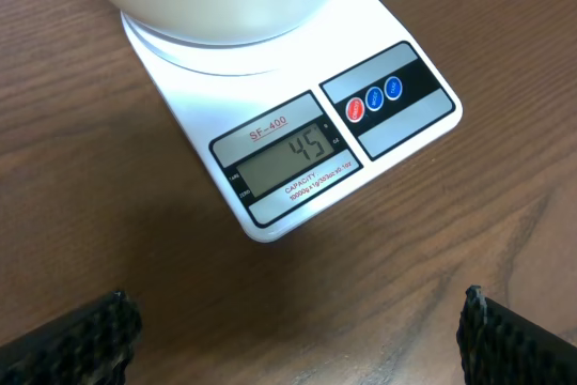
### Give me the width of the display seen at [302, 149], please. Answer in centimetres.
1.9 cm

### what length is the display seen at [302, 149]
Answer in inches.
2.0 in

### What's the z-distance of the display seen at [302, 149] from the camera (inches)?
7.5 in

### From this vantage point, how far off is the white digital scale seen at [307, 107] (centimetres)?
19.7 cm

